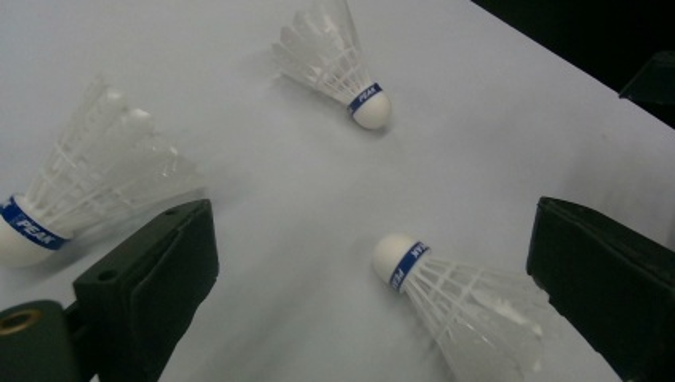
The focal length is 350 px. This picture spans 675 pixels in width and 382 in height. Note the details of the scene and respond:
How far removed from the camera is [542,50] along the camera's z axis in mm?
358

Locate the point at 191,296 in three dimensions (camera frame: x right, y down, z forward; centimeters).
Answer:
(-3.2, 2.3, 7.6)

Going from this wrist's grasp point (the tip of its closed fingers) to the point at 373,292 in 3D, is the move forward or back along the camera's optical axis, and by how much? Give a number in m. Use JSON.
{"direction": "forward", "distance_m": 0.056}

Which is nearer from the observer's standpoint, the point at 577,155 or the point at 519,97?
the point at 577,155

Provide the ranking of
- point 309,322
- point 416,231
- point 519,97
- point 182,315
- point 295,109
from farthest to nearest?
point 519,97 > point 295,109 > point 416,231 > point 309,322 > point 182,315

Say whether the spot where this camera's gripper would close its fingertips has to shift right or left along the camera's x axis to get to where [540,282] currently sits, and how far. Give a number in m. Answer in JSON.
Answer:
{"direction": "right", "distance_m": 0.041}

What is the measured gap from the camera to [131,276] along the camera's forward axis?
58 mm

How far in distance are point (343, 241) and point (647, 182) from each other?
0.259 metres

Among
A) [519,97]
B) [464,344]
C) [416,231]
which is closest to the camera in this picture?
[464,344]

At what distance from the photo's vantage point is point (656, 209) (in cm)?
25.5

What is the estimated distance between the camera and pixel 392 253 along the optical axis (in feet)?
0.525

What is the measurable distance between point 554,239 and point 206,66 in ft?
0.758

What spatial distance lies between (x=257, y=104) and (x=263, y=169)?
54 mm

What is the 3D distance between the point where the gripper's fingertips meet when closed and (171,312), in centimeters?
6.4

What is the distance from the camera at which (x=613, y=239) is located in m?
0.068

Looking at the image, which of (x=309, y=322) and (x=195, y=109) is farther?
(x=195, y=109)

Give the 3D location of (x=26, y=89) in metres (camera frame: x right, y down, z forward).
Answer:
(-0.174, -0.057, 0.192)

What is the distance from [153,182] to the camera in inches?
5.67

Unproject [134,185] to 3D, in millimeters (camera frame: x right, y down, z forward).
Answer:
(-83, -2, 141)

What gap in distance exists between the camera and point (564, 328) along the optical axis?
182 millimetres

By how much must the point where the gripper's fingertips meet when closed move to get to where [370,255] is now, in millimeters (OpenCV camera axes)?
(7, 26, 67)

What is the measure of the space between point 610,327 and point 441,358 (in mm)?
105

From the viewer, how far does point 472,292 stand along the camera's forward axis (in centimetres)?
13.8

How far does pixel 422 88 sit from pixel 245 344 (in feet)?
0.731

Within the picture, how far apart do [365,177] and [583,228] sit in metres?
0.143

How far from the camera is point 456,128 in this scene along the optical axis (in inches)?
10.06

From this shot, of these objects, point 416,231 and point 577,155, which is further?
point 577,155
